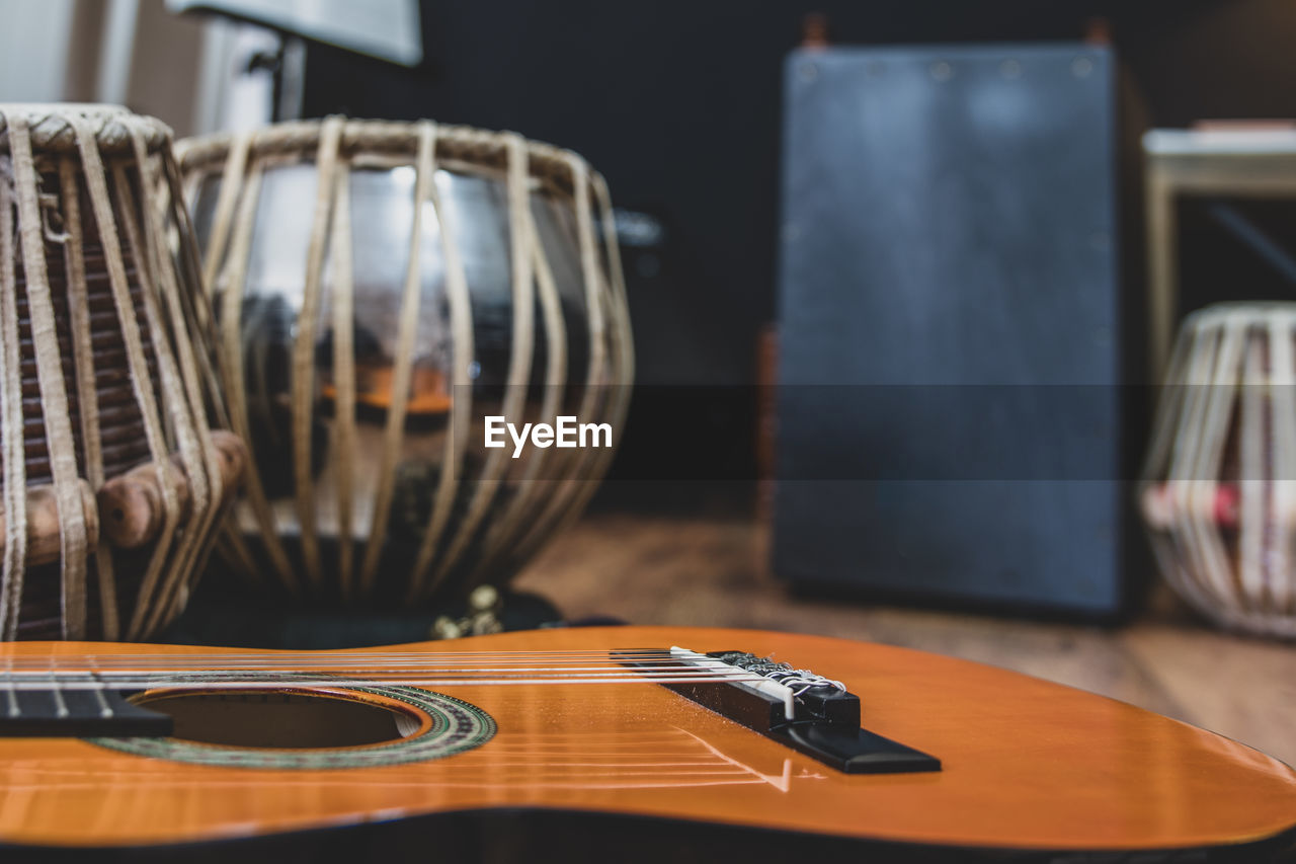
The width across the tabla drum at pixel (405,346) works out to 252 mm.
Along the camera's viewing axis, the tabla drum at pixel (405,346) is 718 mm out.
At its longest, the guitar sound hole at pixel (278,719) measures roughly 91 mm.
